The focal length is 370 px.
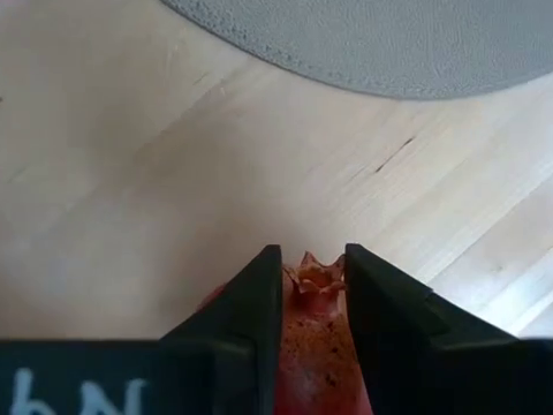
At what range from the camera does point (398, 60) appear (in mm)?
134

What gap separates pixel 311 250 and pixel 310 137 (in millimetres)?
47

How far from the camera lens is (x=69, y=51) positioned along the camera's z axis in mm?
97

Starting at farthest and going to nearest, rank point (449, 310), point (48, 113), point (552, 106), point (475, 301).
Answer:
point (475, 301), point (552, 106), point (48, 113), point (449, 310)

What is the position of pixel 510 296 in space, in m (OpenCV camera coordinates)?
(0.139, 0.053, 0.220)

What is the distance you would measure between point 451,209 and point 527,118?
54mm

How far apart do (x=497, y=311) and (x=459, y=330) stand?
19.3 cm

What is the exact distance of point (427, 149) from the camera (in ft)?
0.508

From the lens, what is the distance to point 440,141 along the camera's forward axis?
6.13 inches

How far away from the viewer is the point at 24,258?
112 millimetres

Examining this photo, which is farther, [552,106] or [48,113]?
[552,106]

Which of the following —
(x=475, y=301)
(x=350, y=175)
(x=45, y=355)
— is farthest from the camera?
(x=475, y=301)

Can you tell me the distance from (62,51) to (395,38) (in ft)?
0.349

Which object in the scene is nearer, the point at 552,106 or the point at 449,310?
the point at 449,310

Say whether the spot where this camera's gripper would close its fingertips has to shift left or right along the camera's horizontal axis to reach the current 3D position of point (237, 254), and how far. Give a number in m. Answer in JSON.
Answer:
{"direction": "left", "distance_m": 0.023}

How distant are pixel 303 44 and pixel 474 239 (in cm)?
13.3

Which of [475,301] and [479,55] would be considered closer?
[479,55]

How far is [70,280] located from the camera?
0.120 meters

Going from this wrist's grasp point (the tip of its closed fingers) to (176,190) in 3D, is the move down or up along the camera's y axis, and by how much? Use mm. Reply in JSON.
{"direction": "up", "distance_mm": 24}

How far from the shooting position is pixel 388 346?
0.072m

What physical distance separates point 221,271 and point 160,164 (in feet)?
0.155

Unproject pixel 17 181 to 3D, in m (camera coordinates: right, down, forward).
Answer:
(-0.074, -0.007, 0.104)

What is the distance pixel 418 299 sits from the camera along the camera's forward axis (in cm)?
7.3

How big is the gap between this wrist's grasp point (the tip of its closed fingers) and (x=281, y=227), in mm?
35

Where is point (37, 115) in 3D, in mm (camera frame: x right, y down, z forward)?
(-66, -25, 100)

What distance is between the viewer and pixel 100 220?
116 mm

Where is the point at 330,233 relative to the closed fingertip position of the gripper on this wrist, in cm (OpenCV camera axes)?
(1.3, -0.7, 4.3)
